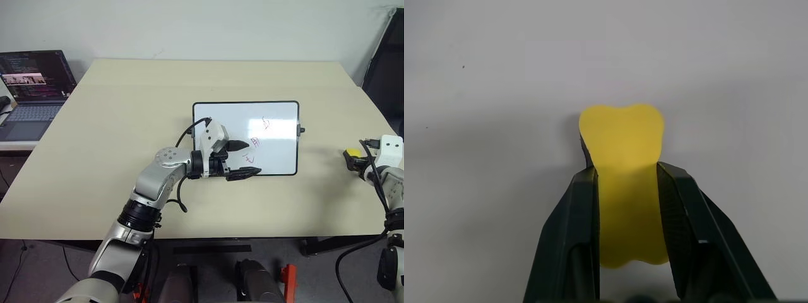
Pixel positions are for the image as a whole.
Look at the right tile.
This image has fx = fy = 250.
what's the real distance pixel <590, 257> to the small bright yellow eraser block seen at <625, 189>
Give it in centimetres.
Around 3.6 cm, point to point.
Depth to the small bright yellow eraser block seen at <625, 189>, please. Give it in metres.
I'd estimate 0.093 m.
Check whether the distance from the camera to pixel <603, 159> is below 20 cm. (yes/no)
Yes
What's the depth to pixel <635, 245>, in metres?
0.090 m from the camera.
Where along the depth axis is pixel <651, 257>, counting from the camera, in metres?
Close to 0.090 m.
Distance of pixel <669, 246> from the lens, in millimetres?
Around 78 mm.
